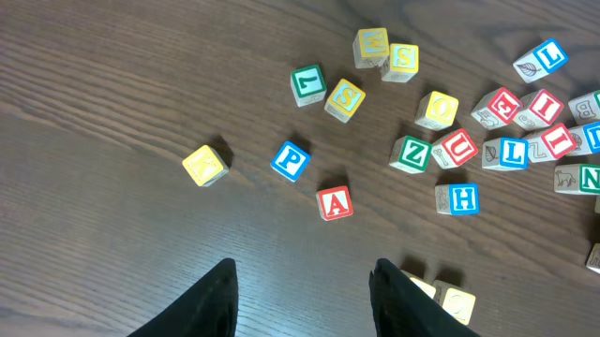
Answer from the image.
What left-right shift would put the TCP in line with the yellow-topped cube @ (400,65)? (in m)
Right: 0.102 meters
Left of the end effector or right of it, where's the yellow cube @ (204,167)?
Left
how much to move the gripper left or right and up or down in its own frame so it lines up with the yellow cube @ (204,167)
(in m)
Left: 0.095 meters and down: 0.057 meters
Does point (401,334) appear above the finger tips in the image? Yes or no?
No
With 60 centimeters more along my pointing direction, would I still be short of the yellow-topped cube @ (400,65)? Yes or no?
No
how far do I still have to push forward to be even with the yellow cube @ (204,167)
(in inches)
7.7 inches
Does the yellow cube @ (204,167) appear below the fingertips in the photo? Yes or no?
No
